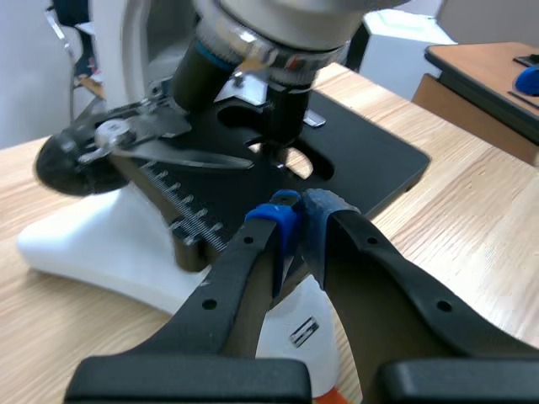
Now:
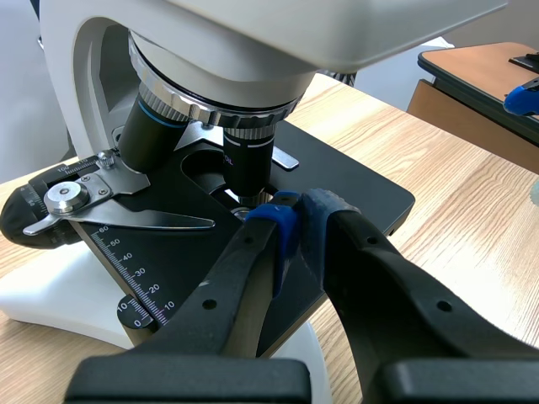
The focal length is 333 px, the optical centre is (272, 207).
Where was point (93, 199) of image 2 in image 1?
[139, 138]
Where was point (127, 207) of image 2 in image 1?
[172, 145]
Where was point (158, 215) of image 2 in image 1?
[201, 155]
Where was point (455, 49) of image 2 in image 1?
[460, 45]
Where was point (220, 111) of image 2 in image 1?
[276, 51]
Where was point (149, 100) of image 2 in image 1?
[208, 40]
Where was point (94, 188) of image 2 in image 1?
[140, 128]
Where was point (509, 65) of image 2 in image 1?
[513, 64]
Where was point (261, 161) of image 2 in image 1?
[298, 109]
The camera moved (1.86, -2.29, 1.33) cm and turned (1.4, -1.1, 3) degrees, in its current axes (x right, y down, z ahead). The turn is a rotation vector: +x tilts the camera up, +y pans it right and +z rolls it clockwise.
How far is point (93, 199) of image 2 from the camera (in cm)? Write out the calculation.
Match in image 1: (139, 138)
Lens distortion: small
With the camera's turn undone = (139, 138) rotated by (-1.4, 1.1, -3) degrees = (144, 154)
Parallax in x = 144 - 93 = 51 px
Pixels from centre = 144 - 272 = -128 px
Depth = (focal length · move right - pixels from centre · move ahead) / parallax = (333 · 1.86 - (-128) · 1.33) / 51 = (619.38 - (-170.24)) / 51 = 789.62 / 51 = 15.5 cm
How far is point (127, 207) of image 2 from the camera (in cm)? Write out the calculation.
Match in image 1: (172, 145)
Lens distortion: small
With the camera's turn undone = (172, 145) rotated by (-1.4, 1.1, -3) degrees = (176, 159)
Parallax in x = 176 - 127 = 49 px
Pixels from centre = 176 - 272 = -96 px
Depth = (focal length · move right - pixels from centre · move ahead) / parallax = (333 · 1.86 - (-96) · 1.33) / 49 = (619.38 - (-127.68)) / 49 = 747.06 / 49 = 15.2 cm
